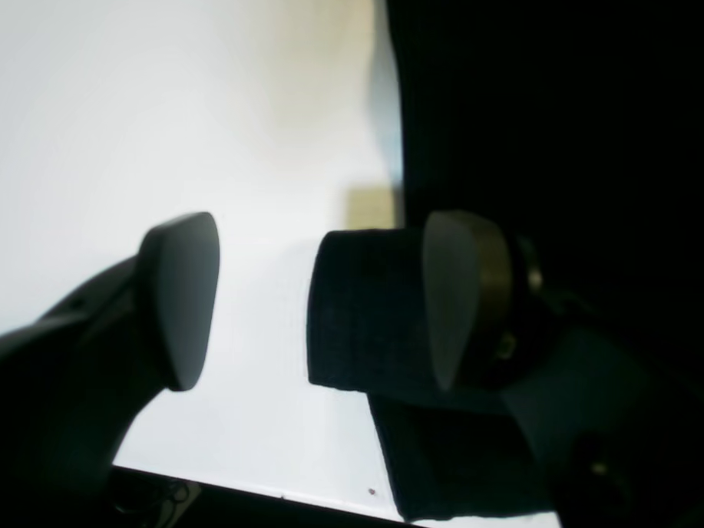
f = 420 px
Which is the closer of the two, the spot at 318,515 or the spot at 120,325? Answer: the spot at 120,325
For this image, determine the depth of the spot at 133,174. Answer: 18 cm
What's the z-distance of the spot at 493,311 from the camera? Answer: 7 cm
Determine whether the spot at 342,358 is positioned farther from the camera than the spot at 457,226. Return a boolean. Answer: true
